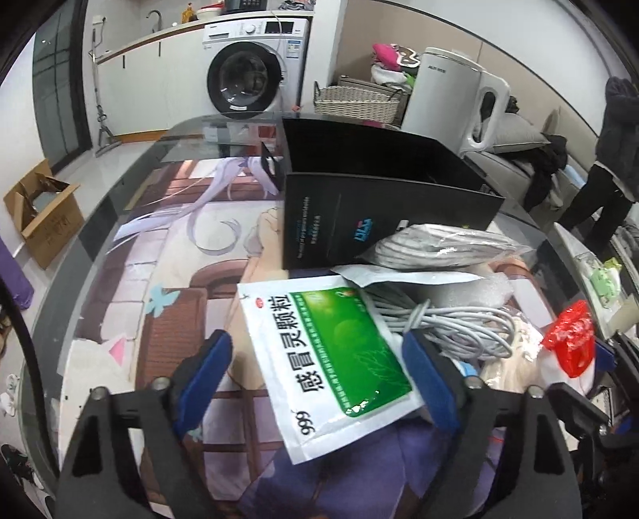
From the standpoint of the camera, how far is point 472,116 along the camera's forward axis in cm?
33.5

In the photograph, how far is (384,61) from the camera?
1088 mm

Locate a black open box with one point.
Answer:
(383, 176)

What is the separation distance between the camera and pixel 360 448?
0.10 meters

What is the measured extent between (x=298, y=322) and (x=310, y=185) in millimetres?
72

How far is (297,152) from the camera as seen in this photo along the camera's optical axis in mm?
218

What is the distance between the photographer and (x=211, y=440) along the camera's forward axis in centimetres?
9.1

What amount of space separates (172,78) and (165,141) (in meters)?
1.45

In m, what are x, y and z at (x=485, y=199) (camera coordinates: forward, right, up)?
(0.155, 0.130, 0.052)

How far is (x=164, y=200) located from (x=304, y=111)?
1300mm

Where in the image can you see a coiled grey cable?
[451,323]

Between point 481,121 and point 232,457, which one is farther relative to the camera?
point 481,121

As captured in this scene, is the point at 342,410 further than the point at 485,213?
No

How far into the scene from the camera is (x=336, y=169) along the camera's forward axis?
0.24 metres

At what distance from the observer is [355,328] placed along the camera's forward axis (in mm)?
119

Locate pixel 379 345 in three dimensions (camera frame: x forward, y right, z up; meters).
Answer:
(0.113, 0.030, -0.039)

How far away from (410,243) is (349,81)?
5.087 ft

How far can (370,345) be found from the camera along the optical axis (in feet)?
0.37

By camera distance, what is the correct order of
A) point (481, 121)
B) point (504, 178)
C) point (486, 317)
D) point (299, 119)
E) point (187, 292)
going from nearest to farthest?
point (486, 317) → point (187, 292) → point (299, 119) → point (481, 121) → point (504, 178)
